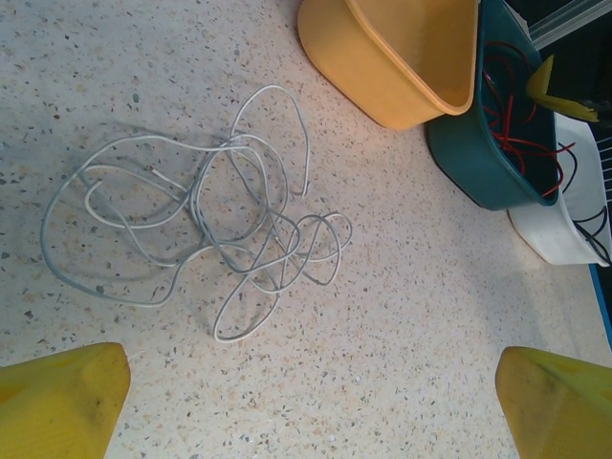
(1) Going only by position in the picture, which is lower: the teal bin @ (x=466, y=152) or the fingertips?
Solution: The fingertips are lower in the picture.
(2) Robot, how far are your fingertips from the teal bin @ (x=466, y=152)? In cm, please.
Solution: Estimated at 31.2 cm.
